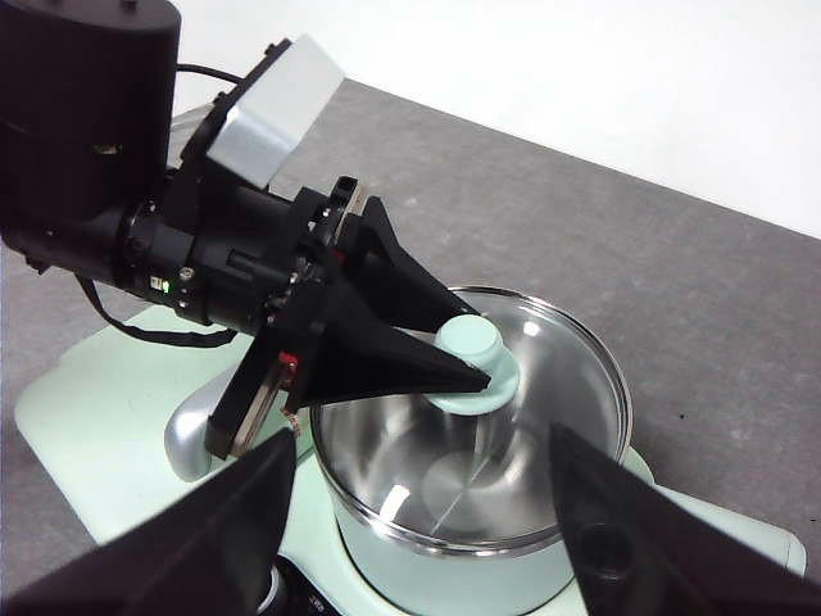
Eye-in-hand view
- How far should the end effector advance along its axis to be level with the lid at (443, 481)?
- 0.145 meters
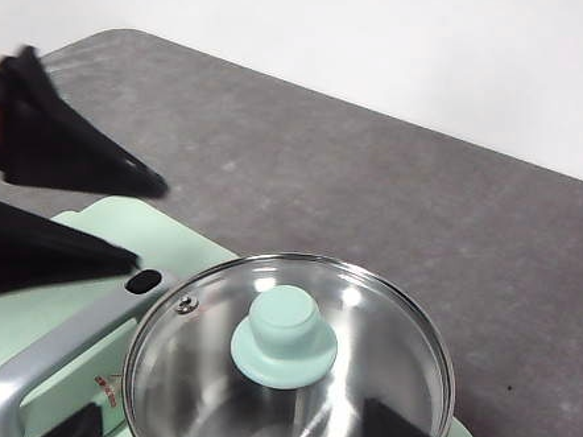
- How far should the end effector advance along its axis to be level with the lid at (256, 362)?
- 0.129 meters
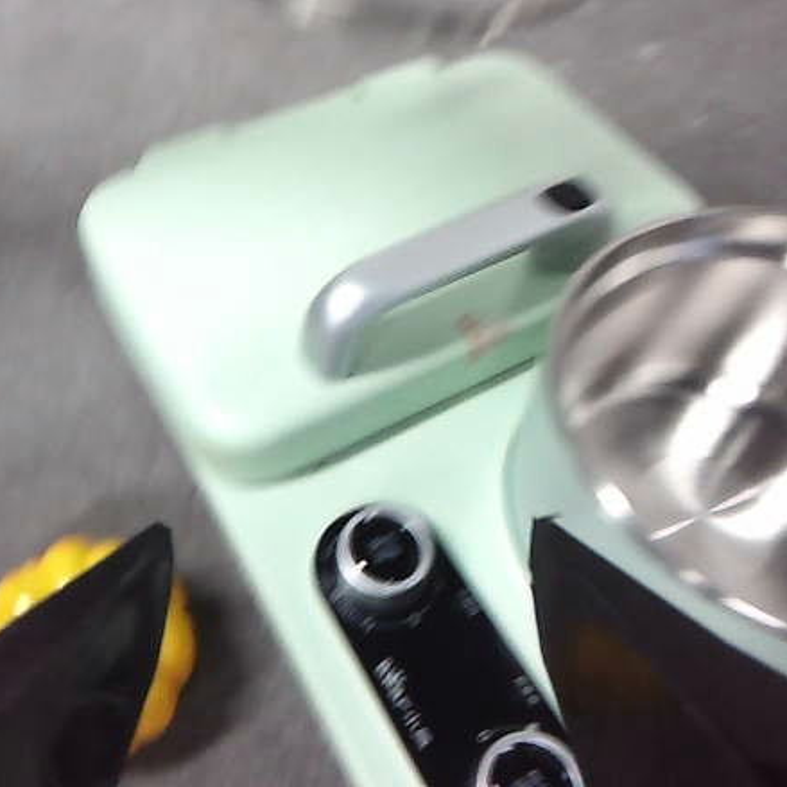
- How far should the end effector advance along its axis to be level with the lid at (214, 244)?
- 0.241 meters
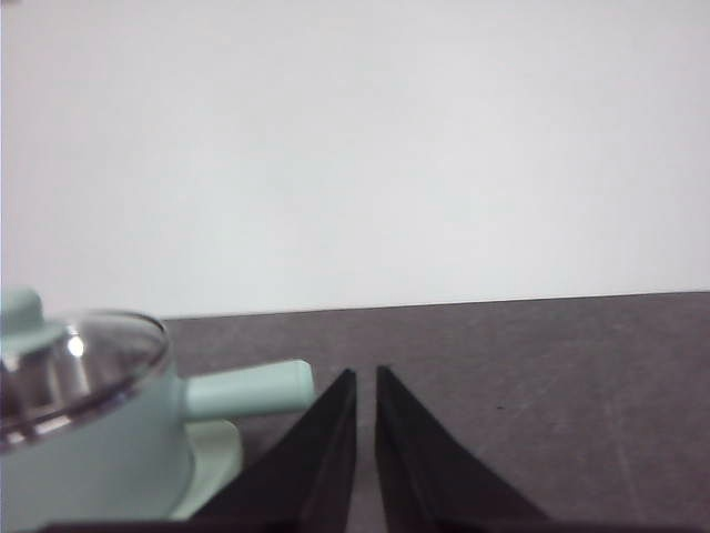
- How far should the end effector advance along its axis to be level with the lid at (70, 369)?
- 0.159 meters
